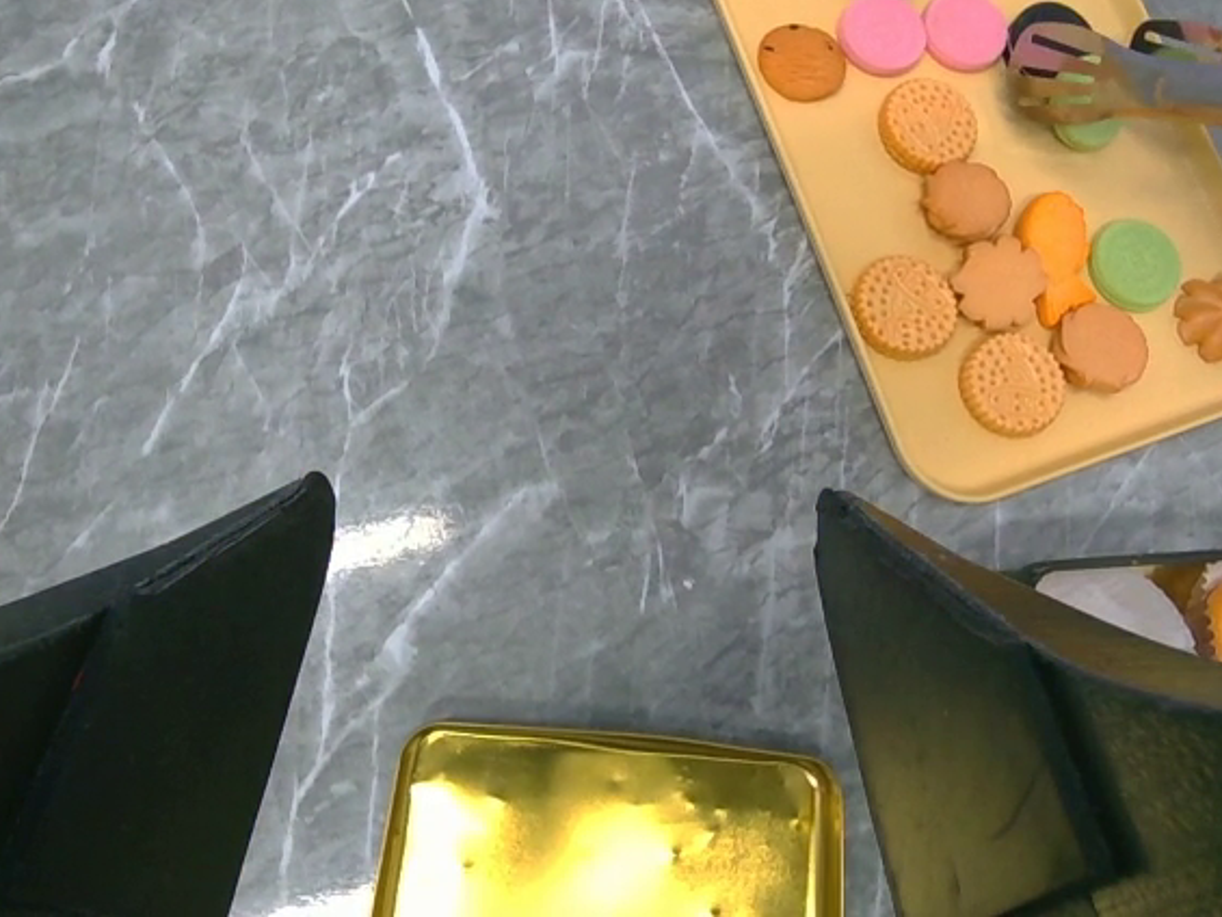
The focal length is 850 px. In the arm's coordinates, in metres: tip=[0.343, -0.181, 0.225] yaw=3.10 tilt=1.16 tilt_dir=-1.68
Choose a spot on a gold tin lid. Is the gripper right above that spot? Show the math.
Gold tin lid: pixel (513, 820)
Where the gripper would land: (524, 580)
Offset right in the picture ≈ -0.002 m
Offset up in the picture ≈ -0.092 m
Picture right, in the arm's axes = (cos(yaw), sin(yaw)) = (cos(3.10), sin(3.10)) = (-0.999, 0.042)
Picture up, in the arm's axes = (-sin(yaw), cos(yaw)) = (-0.042, -0.999)
Move = offset right × picture right + offset up × picture up = -0.002 × (-0.999, 0.042) + (-0.092) × (-0.042, -0.999) = (0.006, 0.092) m
Goal = tip + move = (0.343, -0.181) + (0.006, 0.092) = (0.349, -0.089) m
Length of the move = √(0.006² + 0.092²) = 0.092 m
Lined up (within 0.02 m)? 0.092 ≥ 0.02, so no
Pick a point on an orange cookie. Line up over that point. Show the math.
Orange cookie: pixel (902, 299)
Where the gripper would land: (524, 580)
Offset right in the picture ≈ 0.165 m
Offset up in the picture ≈ 0.126 m
Picture right, in the arm's axes = (cos(yaw), sin(yaw)) = (cos(3.10), sin(3.10)) = (-0.999, 0.042)
Picture up, in the arm's axes = (-sin(yaw), cos(yaw)) = (-0.042, -0.999)
Move = offset right × picture right + offset up × picture up = 0.165 × (-0.999, 0.042) + 0.126 × (-0.042, -0.999) = (-0.170, -0.119) m
Goal = tip + move = (0.343, -0.181) + (-0.170, -0.119) = (0.173, -0.300) m
Length of the move = √((-0.170)² + (-0.119)²) = 0.208 m
Lined up to begin with (within 0.02 m)? 0.208 ≥ 0.02, so no
